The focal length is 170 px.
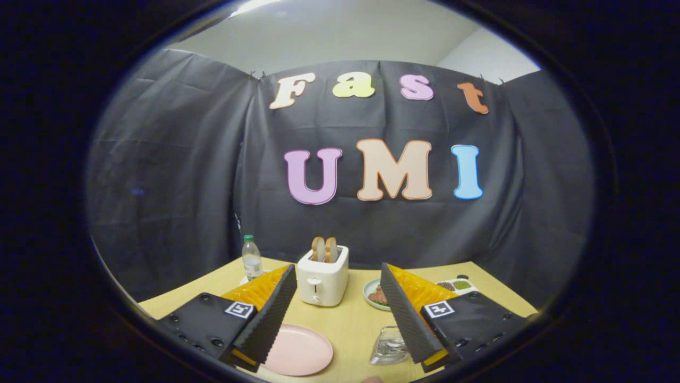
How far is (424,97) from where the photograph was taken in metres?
0.757

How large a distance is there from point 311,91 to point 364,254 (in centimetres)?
111.3

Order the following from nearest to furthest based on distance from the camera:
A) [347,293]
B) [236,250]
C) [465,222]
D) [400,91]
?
[347,293] < [465,222] < [400,91] < [236,250]

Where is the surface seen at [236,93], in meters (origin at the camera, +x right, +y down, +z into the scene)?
(-0.786, -0.873, 0.854)

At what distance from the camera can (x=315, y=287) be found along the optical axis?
435 millimetres

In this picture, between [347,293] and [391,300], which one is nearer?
[391,300]

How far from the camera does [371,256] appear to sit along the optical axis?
810mm

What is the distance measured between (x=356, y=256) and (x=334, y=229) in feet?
0.630

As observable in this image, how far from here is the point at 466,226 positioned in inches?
27.99

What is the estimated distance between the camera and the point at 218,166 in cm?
85.3

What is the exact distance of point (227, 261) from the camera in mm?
869

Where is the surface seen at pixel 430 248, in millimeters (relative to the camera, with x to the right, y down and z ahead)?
(425, 284, 753)

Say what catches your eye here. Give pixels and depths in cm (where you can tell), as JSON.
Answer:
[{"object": "wooden table", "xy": [350, 324], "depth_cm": 36.4}, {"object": "white toaster", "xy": [322, 282], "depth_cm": 42.9}, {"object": "water bottle", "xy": [252, 259]}, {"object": "compartment tray", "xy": [457, 286], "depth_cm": 45.8}, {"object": "small wire cutlery holder", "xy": [390, 346]}, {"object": "pink plate", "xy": [298, 349]}]

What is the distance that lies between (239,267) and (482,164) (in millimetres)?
1351

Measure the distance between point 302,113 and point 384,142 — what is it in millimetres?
517

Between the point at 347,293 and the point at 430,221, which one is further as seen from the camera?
the point at 430,221

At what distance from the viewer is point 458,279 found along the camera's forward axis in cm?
50.7

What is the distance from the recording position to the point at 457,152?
72.8cm
